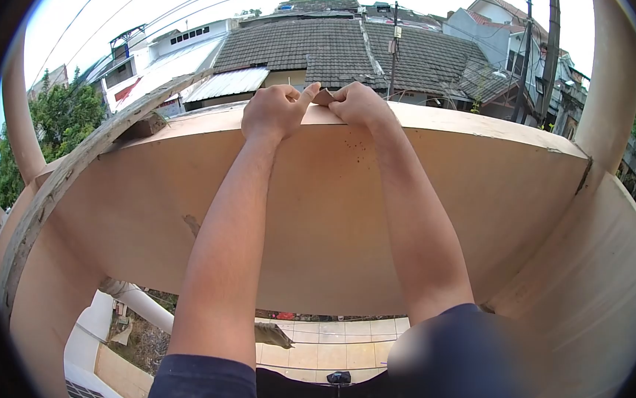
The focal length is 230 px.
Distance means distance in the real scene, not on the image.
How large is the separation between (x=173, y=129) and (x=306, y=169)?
331 mm

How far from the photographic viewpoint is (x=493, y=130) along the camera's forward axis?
0.363 m

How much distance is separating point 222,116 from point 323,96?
0.742ft

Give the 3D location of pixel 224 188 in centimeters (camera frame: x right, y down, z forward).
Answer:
(-11.5, -1.3, 26.3)

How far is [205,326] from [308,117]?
38.1 centimetres

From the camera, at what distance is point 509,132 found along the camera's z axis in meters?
0.357

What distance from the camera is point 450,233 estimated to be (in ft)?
0.817

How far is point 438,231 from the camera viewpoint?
248 mm

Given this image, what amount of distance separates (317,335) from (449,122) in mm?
3483

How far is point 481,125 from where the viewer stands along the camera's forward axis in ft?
1.254

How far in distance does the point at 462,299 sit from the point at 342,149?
1.000 feet

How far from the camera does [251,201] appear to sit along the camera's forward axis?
25.6cm

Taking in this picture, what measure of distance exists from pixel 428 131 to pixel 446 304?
28.6 cm

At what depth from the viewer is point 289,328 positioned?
3.269 m

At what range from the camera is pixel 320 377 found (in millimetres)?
2335

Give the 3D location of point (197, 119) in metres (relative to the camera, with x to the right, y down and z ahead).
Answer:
(-0.286, -0.184, 0.458)

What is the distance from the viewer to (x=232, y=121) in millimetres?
406

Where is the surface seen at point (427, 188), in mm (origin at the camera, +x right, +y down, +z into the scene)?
(141, -13, 268)
